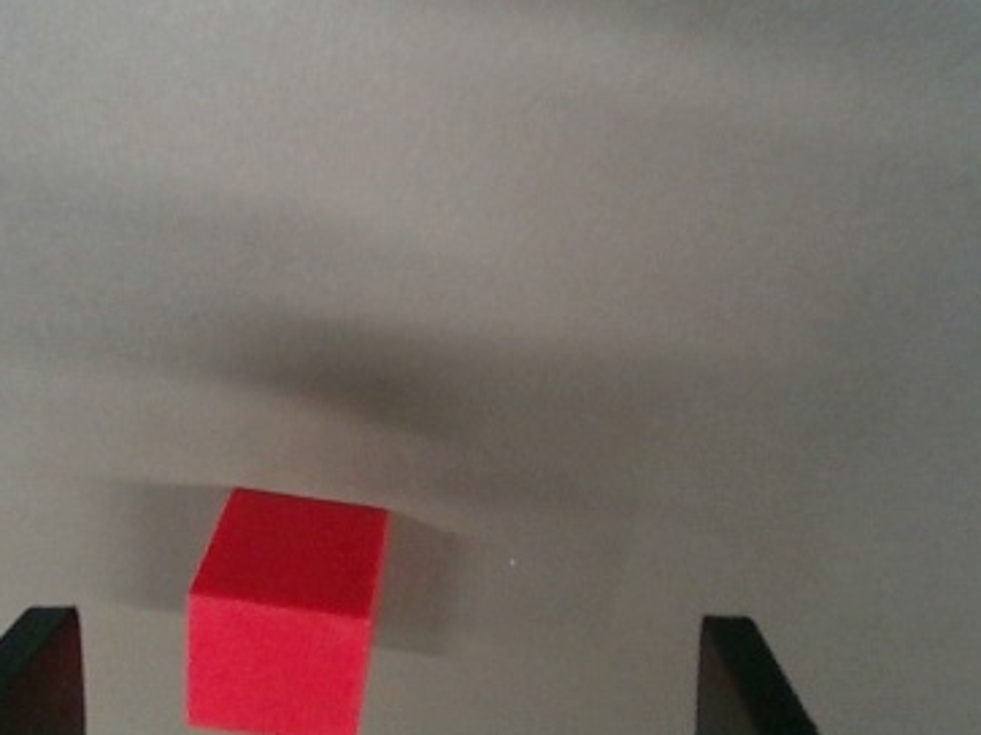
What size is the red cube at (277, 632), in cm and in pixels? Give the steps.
Physical size ≈ 4.6 cm
Endpoints: (263, 733), (298, 498)
Size in the image = √((298 - 263)² + (733 - 498)²) = 238 px
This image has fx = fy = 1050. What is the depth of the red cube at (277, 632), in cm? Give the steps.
Depth = focal length × physical size / size in the image = 1050 × 4.6 / 238 = 20.3 cm
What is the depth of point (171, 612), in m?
0.236
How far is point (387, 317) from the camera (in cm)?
20.2
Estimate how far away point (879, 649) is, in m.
0.227
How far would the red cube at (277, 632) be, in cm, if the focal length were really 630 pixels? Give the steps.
Depth = focal length × physical size / size in the image = 630 × 4.6 / 238 = 12.2 cm
